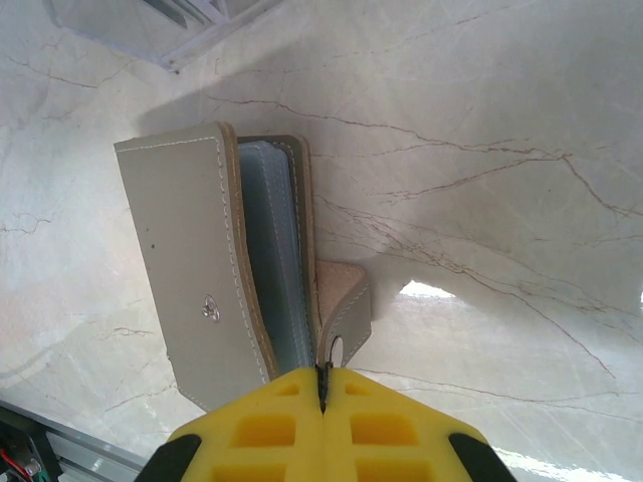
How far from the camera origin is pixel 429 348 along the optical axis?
123mm

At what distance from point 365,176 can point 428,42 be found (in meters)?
0.037

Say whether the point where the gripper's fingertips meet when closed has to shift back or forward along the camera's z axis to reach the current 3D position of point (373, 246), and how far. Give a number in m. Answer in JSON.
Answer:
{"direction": "forward", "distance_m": 0.028}

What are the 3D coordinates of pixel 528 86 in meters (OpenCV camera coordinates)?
(0.048, -0.035, 0.088)

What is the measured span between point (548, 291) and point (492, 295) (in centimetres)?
1.3

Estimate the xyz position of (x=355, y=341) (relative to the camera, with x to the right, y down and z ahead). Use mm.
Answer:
(11, 30, 118)

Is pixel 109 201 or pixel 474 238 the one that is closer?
pixel 474 238

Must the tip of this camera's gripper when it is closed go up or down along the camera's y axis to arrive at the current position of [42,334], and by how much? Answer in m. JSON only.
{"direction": "down", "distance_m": 0.025}

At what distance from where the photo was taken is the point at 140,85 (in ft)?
0.470

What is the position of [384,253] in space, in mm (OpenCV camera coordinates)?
(20, 3, 119)

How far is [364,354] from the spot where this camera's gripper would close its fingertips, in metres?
0.046

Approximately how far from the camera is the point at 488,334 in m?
0.112

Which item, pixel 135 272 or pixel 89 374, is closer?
pixel 135 272

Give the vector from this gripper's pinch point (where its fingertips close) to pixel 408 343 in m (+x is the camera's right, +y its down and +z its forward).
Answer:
(0.028, -0.003, 0.033)

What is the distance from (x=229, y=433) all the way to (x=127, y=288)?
15.0cm

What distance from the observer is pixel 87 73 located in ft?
0.505

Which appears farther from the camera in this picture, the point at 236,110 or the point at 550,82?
the point at 236,110

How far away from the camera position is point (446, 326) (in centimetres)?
11.8

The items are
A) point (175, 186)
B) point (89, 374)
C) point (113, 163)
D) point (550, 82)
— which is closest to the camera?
point (550, 82)

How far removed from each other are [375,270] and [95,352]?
190 mm

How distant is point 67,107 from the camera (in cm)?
16.7

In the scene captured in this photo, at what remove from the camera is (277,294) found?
0.112 m

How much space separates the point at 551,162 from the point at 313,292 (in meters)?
0.071

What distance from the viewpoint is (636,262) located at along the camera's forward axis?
0.090 m

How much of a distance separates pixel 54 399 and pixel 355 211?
286 mm

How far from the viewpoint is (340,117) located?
0.366 feet

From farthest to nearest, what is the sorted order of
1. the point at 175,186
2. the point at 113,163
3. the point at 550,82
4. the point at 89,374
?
the point at 89,374 > the point at 113,163 > the point at 175,186 > the point at 550,82
